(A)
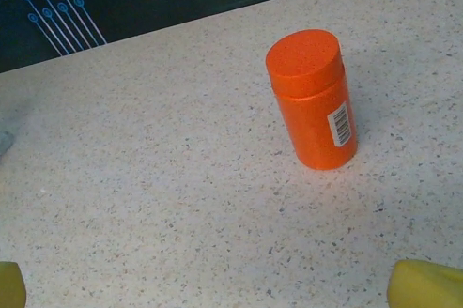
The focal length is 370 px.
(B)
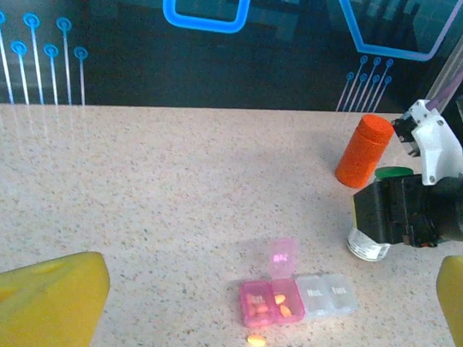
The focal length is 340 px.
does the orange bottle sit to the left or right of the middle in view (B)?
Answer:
Right
